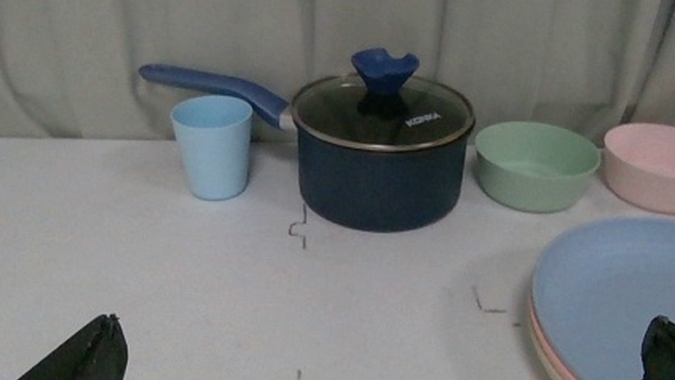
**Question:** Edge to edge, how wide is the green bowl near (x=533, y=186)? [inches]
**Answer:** 4.3 inches, roughly.

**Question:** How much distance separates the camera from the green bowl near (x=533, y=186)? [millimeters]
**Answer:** The depth is 585 millimeters.

